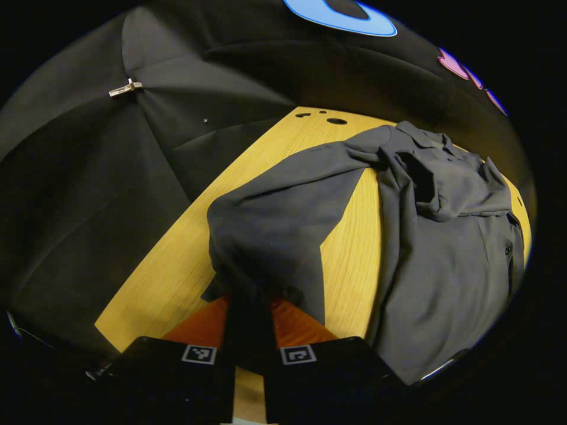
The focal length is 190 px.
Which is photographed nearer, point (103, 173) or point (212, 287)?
point (212, 287)

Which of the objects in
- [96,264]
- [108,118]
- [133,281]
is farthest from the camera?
[96,264]

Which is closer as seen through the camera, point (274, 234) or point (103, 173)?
point (274, 234)

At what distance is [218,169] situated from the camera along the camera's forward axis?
0.59 m

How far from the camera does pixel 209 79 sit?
395mm

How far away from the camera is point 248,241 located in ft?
0.51

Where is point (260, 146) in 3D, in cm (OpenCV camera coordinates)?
(-3.6, -13.1, 30.7)

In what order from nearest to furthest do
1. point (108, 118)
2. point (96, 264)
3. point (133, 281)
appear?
point (133, 281) → point (108, 118) → point (96, 264)

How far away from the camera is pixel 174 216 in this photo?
1.796 feet

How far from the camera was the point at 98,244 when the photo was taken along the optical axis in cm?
32.8

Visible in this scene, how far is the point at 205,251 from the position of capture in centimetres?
15.7

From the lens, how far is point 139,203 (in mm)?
432

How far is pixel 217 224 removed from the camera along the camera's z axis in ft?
0.56

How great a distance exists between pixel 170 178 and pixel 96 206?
0.835 ft

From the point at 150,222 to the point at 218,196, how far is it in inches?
16.91

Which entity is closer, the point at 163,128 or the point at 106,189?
the point at 106,189

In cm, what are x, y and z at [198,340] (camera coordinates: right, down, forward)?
(-3.5, 6.7, 6.0)

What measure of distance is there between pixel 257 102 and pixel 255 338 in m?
0.63

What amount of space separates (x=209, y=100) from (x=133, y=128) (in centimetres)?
24.5

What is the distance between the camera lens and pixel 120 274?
40.0cm

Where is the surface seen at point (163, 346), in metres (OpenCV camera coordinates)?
(-0.045, 0.062, 0.046)

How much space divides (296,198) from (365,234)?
0.08 meters

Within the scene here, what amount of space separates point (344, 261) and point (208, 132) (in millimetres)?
570
